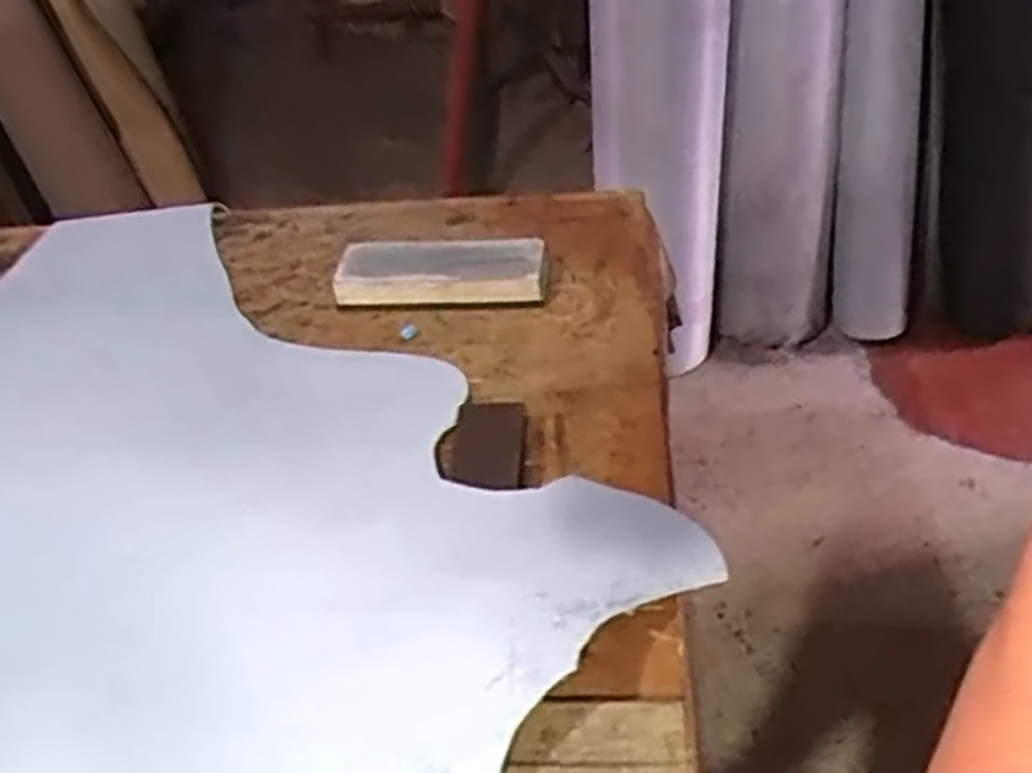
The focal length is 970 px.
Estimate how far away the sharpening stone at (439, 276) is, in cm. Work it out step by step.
Edge pixels: (334, 275), (547, 269)
True size ≈ 18.6 cm
Size in pixels = √((547 - 334)² + (275 - 269)²) = 213 px
Depth = focal length × true size / size in pixels = 970 × 18.6 / 213 = 84.7 cm
